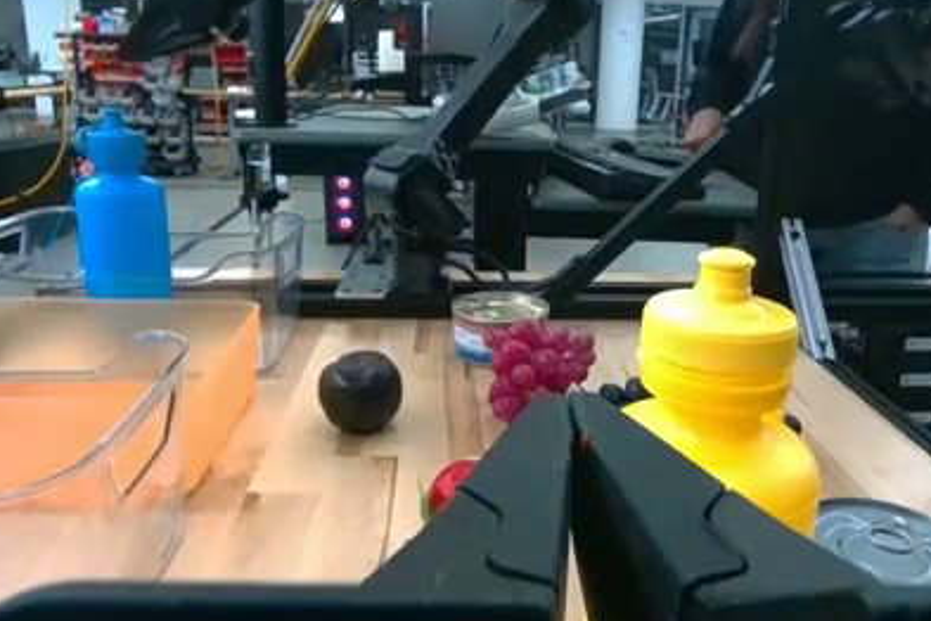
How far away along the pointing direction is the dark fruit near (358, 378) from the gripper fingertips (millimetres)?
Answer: about 373mm
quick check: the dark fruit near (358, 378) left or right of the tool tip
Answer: left
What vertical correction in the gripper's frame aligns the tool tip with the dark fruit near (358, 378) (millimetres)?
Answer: 182mm down
